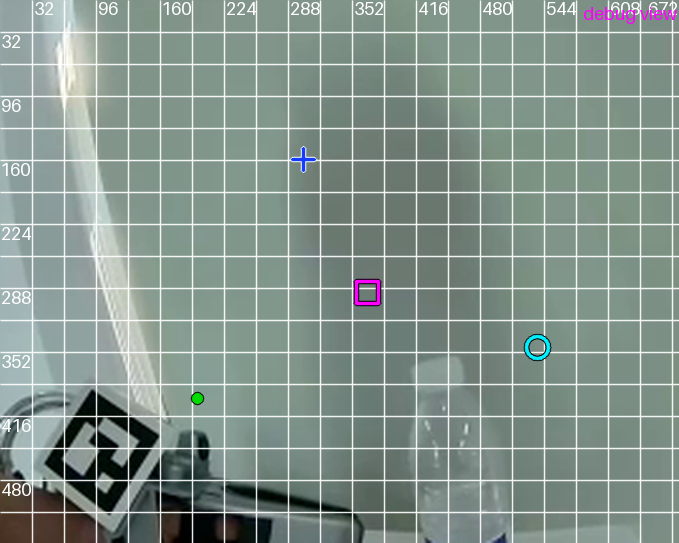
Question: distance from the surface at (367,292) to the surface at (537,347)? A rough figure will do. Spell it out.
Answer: Twenty-three centimetres.

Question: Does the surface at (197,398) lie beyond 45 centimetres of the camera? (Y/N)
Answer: Y.

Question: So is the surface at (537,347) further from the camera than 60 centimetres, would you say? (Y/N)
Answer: N.

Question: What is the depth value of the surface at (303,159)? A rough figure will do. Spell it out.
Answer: Fifty-five centimetres.

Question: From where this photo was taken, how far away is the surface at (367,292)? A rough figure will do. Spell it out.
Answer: Fifty-two centimetres.

